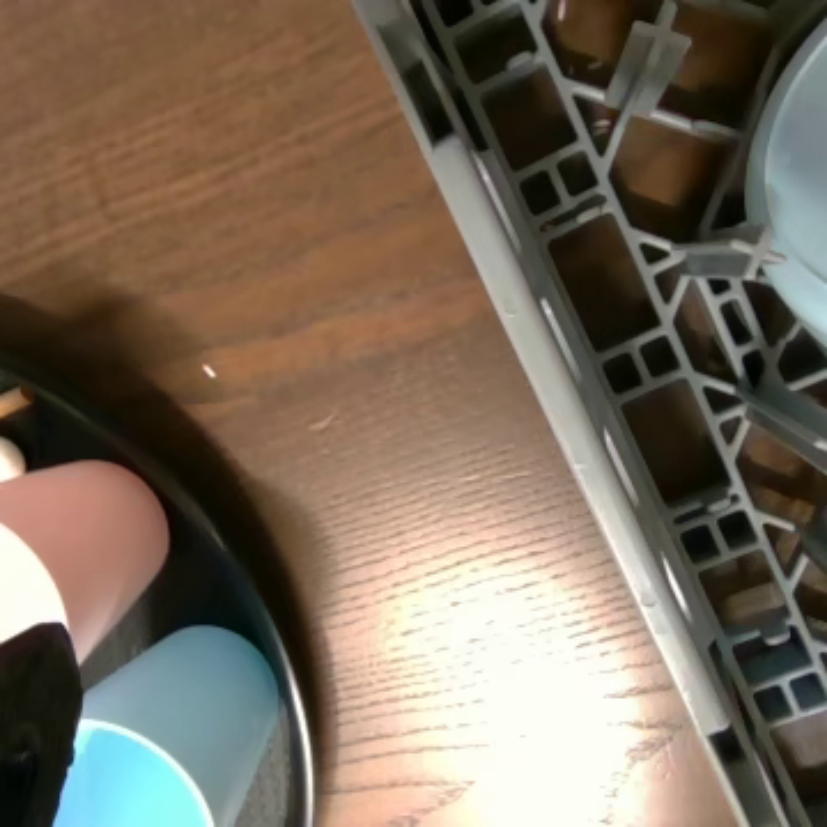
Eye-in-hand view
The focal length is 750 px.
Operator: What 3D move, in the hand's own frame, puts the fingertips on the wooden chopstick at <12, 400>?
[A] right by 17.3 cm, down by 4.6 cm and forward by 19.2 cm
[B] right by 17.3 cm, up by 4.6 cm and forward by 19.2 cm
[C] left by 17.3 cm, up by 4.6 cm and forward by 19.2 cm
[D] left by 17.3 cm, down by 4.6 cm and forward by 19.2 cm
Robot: [D]
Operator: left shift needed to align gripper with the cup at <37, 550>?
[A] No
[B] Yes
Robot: [B]
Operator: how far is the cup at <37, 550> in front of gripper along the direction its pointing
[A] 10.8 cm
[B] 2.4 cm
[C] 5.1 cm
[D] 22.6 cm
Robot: [A]
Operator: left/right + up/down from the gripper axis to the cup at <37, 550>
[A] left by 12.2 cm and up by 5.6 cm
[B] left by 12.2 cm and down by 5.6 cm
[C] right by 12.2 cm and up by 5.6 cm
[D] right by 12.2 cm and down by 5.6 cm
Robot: [B]
